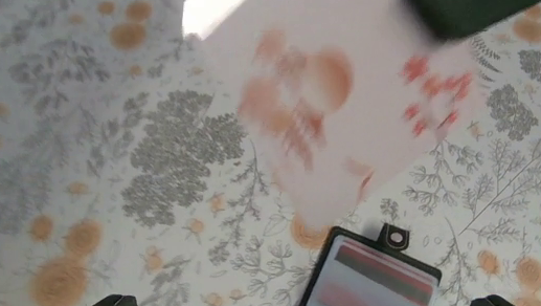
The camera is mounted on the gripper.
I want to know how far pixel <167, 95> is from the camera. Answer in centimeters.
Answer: The camera is 48.4 cm from pixel <167, 95>.
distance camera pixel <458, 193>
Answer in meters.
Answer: Around 0.433 m.
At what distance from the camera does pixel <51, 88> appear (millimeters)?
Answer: The camera is 486 mm from pixel <51, 88>.
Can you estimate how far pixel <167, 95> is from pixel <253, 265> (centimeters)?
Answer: Roughly 20.3 cm in a straight line.
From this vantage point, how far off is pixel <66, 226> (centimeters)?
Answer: I'd say 41.0 cm.
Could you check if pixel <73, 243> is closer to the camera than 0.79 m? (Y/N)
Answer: Y
